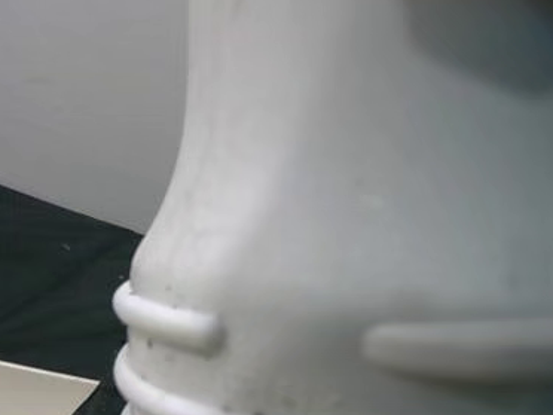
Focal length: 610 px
the spot at pixel (491, 375) depth from viewpoint: 5 centimetres
the spot at pixel (5, 101) depth: 59 centimetres
the spot at pixel (260, 153) camera distance: 6 centimetres
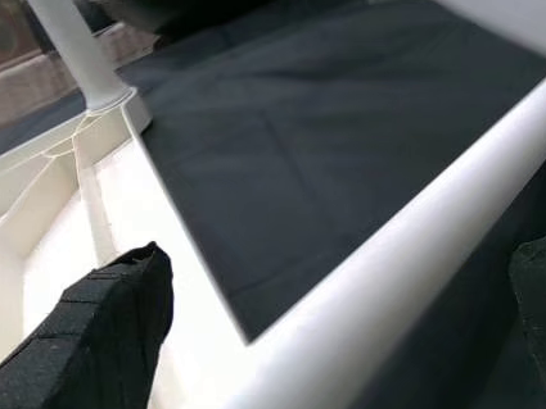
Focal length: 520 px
the spot at pixel (414, 251) depth from viewpoint: 18 centimetres
the spot at pixel (22, 350) depth: 7 centimetres
the spot at pixel (89, 45) camera distance: 49 centimetres
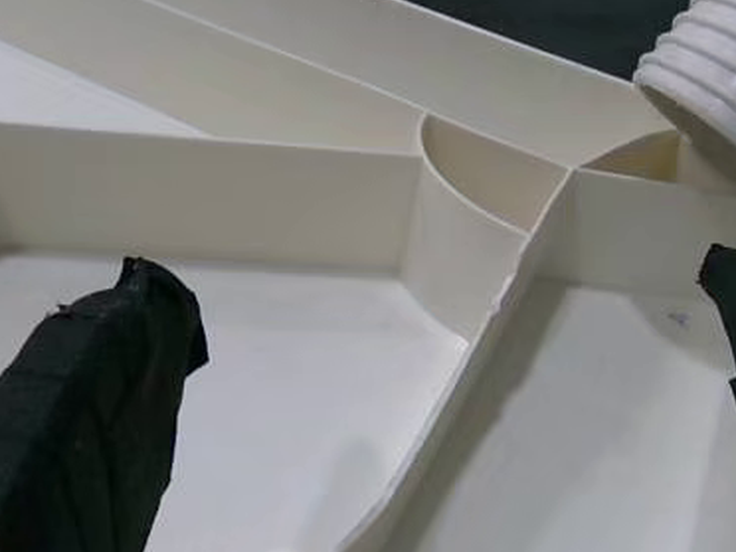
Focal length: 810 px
the spot at pixel (719, 36) depth from viewpoint: 17 centimetres
the spot at pixel (224, 260) depth: 21 centimetres
the spot at pixel (458, 270) camera distance: 19 centimetres
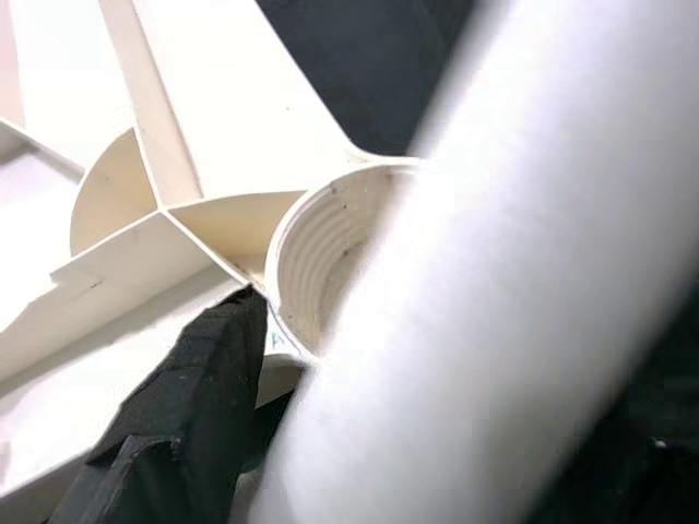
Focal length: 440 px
the spot at pixel (248, 371) depth from viewpoint: 8 centimetres
the spot at pixel (362, 67) depth: 17 centimetres
the spot at pixel (42, 202) camera distance: 19 centimetres
